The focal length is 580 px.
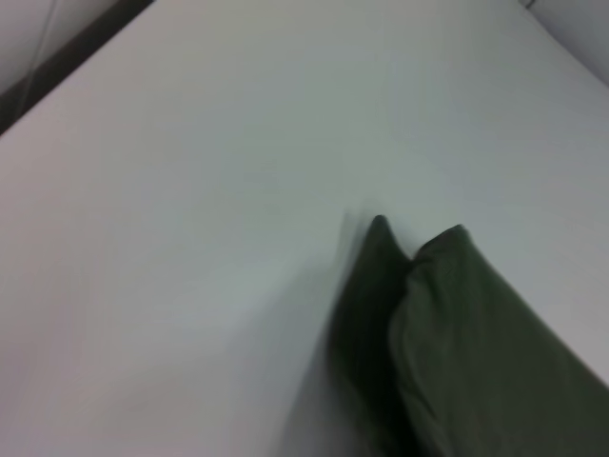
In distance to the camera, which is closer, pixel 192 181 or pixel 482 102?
pixel 192 181

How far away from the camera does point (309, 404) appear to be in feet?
0.861

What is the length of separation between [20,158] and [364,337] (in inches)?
7.27

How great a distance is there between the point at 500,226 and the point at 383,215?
138 mm

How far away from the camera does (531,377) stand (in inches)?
14.06

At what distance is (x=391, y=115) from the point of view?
1.533 ft

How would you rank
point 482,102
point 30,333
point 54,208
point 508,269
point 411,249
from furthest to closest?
point 482,102 > point 508,269 > point 411,249 > point 54,208 > point 30,333

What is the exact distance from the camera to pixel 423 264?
35.8cm

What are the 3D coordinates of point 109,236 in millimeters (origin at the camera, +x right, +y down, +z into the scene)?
(-81, 2, 251)

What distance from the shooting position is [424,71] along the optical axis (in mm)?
556

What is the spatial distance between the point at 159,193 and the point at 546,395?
25.9 centimetres

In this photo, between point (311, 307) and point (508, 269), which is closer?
point (311, 307)

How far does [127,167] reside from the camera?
0.915 feet

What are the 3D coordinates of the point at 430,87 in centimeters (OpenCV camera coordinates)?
(12.3, -13.5, 54.3)

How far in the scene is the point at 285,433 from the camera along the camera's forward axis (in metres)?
0.247

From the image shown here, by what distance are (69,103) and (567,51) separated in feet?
2.869

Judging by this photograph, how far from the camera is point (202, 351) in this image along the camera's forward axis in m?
0.245

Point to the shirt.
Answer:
(456,334)
